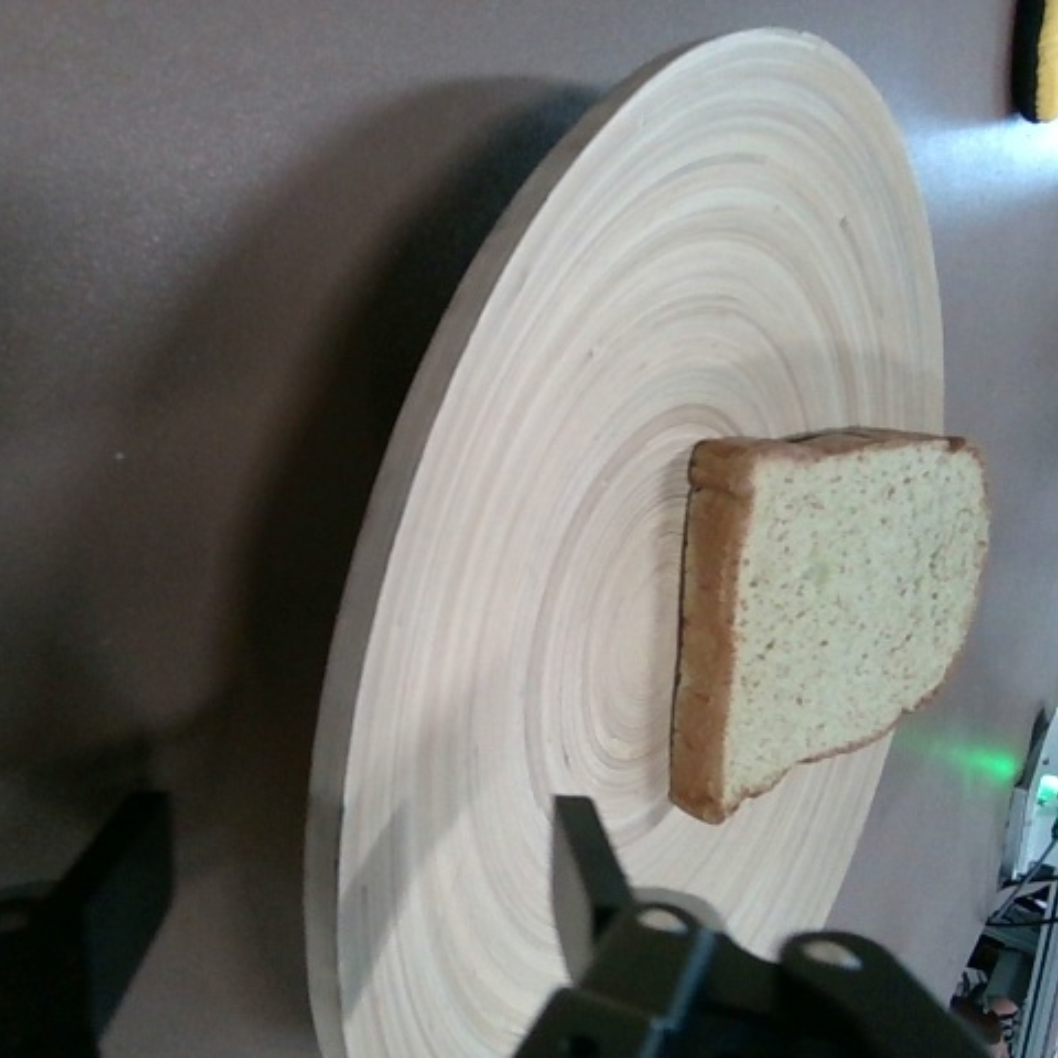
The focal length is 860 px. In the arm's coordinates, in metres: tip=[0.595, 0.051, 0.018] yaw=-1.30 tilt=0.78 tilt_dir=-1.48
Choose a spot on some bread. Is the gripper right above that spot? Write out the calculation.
Bread: pixel (834, 545)
Where the gripper would land: (359, 861)
Gap right in the image ≈ 0.182 m
Gap up in the image ≈ 0.035 m
Image right, in the arm's axes = (cos(yaw), sin(yaw)) = (cos(-1.30), sin(-1.30)) = (0.267, -0.964)
Image up, in the arm's axes = (-sin(yaw), cos(yaw)) = (0.964, 0.267)
Move = gap right × image right + gap up × image up = 0.182 × (0.267, -0.964) + 0.035 × (0.964, 0.267) = (0.082, -0.166) m
New position = tip + move = (0.595, 0.051) + (0.082, -0.166) = (0.677, -0.115) m
Distance to move = √(0.082² + (-0.166)²) = 0.185 m
Lined up (within 0.02 m)? 0.185 ≥ 0.02, so no
